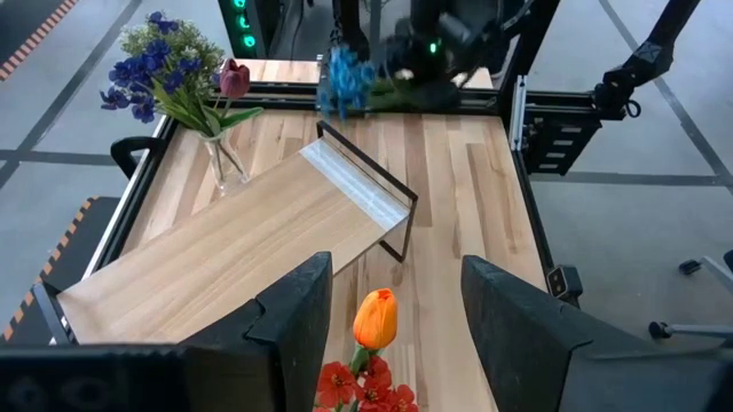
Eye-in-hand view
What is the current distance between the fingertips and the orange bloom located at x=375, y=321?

About 0.172 meters

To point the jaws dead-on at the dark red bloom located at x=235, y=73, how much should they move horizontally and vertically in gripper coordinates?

Left: 0.168 meters / up: 0.057 meters

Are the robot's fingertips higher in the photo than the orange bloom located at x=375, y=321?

Yes

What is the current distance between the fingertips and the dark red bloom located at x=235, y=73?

About 0.405 meters

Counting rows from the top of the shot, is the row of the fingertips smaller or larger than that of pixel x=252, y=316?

Smaller

